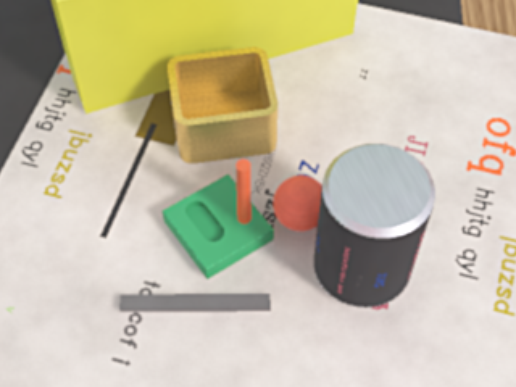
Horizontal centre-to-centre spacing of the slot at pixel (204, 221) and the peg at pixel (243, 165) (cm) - 3.0 cm
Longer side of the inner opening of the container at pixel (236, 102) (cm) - 7.0 cm
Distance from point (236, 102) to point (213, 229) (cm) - 12.9 cm
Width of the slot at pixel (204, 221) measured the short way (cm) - 1.7 cm
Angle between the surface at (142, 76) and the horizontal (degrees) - 90°
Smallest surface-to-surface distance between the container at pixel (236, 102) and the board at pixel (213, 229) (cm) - 2.5 cm
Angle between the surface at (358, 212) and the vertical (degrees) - 89°
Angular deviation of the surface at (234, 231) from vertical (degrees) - 89°
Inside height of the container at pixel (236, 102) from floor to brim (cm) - 4.5 cm
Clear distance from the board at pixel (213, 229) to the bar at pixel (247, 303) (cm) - 1.5 cm
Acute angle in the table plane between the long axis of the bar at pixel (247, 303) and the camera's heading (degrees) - 89°
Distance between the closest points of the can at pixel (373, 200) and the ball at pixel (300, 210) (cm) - 0.5 cm
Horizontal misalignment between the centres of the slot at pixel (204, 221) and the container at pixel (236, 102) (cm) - 10.5 cm
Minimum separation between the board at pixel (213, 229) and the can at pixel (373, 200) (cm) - 3.4 cm
